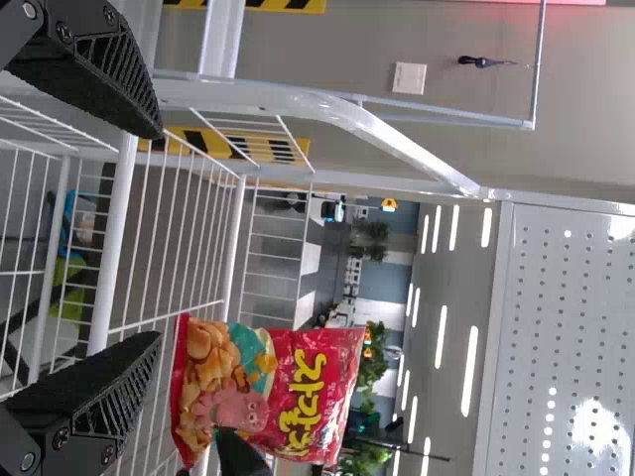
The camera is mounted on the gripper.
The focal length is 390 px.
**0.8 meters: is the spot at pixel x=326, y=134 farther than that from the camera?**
Yes

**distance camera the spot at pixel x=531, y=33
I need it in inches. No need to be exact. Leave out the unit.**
58

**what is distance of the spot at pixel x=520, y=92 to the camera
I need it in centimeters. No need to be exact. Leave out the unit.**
145

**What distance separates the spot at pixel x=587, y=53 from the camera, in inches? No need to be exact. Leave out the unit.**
57

